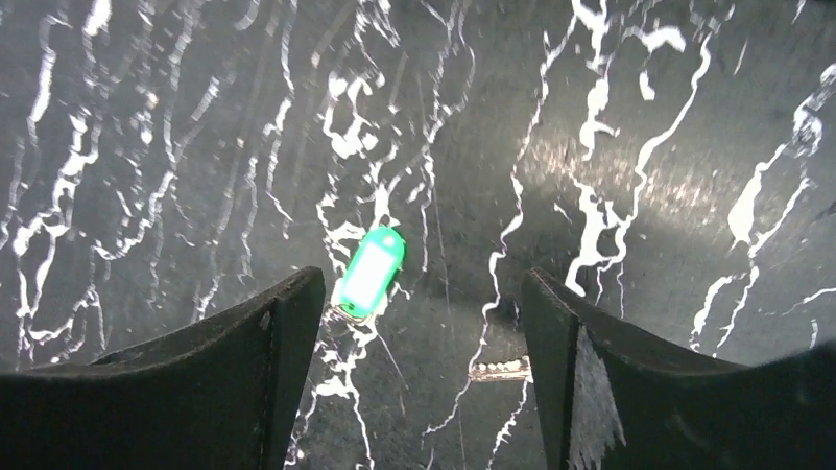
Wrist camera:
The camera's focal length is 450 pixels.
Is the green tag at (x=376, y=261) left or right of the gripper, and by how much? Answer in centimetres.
left: 2.5
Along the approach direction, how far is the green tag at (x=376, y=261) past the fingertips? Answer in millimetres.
48
